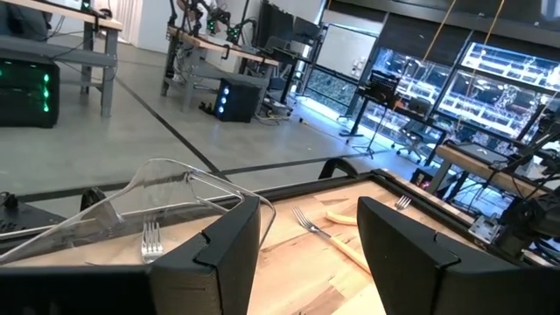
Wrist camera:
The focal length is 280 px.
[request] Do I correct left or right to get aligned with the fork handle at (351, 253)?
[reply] Right, I think.
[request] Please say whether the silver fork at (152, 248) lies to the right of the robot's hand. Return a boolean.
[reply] false
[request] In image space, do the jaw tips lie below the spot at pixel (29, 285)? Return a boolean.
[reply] False.
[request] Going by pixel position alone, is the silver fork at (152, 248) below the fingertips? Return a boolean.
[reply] True.
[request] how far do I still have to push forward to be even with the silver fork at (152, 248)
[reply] It's 18.8 centimetres.
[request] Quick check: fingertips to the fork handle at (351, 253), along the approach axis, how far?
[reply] 29.8 centimetres more.
